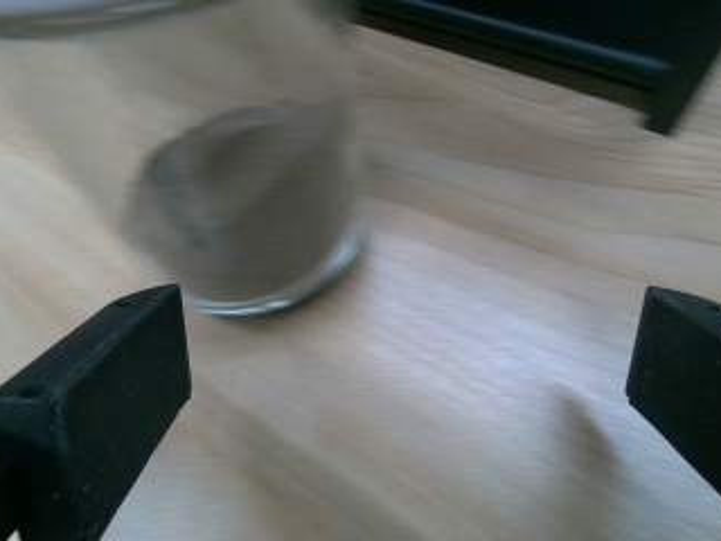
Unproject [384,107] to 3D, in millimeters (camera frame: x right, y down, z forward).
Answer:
(8, -58, 172)

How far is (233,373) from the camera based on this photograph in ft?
0.436

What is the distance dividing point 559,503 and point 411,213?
3.40 inches

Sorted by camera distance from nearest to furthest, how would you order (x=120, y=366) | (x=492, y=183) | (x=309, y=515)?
(x=120, y=366), (x=309, y=515), (x=492, y=183)

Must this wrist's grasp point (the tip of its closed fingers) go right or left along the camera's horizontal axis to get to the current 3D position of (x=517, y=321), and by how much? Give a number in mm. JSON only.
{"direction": "right", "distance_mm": 32}

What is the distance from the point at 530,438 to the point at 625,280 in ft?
0.170

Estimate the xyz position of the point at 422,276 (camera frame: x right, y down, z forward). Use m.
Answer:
(0.018, 0.002, 0.140)

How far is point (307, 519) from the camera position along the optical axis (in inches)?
4.52

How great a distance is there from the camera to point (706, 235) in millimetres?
139

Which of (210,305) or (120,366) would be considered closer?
(120,366)

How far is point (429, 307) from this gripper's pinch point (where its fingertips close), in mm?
25

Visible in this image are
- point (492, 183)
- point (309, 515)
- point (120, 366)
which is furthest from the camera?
point (492, 183)

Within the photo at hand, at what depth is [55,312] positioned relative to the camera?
0.150m

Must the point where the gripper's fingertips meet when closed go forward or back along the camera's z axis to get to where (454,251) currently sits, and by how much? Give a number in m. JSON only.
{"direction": "forward", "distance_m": 0.030}

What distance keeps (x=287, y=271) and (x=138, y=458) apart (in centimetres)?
6.7

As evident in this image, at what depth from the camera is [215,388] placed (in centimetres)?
13.1

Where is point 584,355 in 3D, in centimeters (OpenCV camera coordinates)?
(5.7, 2.2, 12.5)

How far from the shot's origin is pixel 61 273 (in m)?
0.156

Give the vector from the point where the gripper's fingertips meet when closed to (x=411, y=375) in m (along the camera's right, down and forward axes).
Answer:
(0.003, 0.021, 0.015)

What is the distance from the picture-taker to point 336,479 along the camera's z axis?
11.8 cm

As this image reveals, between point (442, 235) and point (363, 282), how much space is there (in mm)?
28

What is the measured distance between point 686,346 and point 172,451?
11.6 centimetres

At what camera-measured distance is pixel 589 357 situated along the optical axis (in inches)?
4.88

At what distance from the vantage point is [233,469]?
121mm

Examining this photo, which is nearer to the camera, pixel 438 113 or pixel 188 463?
pixel 188 463

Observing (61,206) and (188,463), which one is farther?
(61,206)
